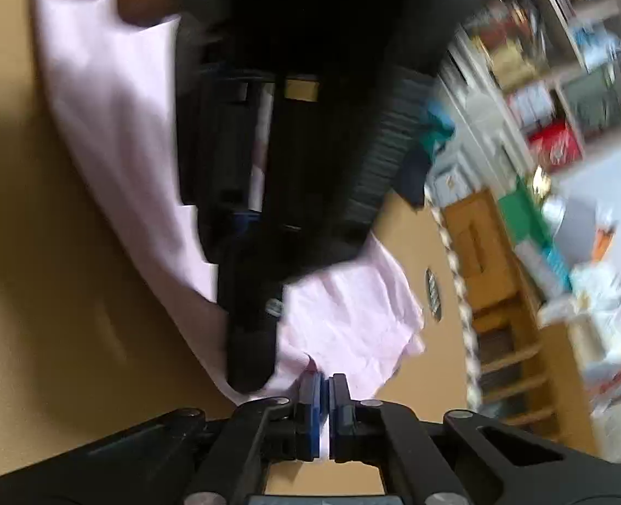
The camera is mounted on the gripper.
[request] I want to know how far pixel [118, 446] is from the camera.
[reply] approximately 6.9 cm
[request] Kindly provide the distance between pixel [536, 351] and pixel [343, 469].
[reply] approximately 63.3 cm
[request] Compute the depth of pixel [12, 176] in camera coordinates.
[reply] approximately 11.2 cm
